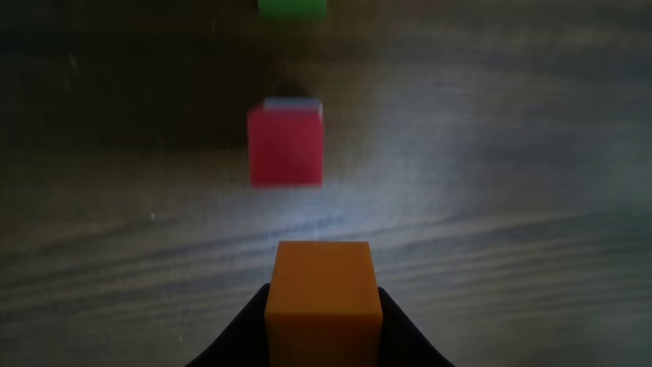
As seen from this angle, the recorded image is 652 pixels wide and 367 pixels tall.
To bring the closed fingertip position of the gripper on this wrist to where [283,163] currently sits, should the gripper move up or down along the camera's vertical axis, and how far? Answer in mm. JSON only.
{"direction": "up", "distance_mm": 43}

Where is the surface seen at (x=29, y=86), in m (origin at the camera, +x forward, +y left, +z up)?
(0.148, 0.131, 0.044)

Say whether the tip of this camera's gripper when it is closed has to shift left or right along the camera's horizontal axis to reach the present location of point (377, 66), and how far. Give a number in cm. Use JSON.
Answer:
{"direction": "right", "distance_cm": 2.8}

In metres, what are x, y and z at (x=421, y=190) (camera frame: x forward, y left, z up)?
(0.180, -0.056, -0.003)

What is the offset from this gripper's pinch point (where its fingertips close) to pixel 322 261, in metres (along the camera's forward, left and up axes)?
(-0.012, -0.001, 0.016)

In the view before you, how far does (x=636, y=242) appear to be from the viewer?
20.4 centimetres

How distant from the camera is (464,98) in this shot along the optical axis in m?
0.165

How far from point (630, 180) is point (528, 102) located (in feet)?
0.278

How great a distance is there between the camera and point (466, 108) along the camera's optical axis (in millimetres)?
167

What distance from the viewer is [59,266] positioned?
0.179 m

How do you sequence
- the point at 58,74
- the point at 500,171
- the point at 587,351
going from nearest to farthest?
the point at 58,74 → the point at 500,171 → the point at 587,351

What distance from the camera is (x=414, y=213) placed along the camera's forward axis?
0.605 feet

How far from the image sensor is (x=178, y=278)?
18.7 centimetres

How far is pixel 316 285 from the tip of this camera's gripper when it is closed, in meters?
0.022

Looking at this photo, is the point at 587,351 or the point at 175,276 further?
the point at 587,351

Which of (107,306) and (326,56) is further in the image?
(107,306)

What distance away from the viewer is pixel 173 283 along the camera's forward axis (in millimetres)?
188

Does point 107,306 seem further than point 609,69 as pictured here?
Yes

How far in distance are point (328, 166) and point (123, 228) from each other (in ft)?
0.373

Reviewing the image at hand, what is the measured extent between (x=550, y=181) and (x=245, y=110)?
0.563ft

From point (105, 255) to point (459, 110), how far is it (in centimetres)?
20.3

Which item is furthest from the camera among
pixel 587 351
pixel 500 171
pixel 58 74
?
pixel 587 351

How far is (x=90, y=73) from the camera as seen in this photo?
0.148 meters

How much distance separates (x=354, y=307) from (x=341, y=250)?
0.061 feet

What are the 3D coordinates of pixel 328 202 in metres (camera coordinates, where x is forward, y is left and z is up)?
(0.178, -0.005, -0.010)

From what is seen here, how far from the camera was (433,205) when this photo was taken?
0.184 m

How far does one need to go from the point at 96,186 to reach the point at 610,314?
1.077 ft
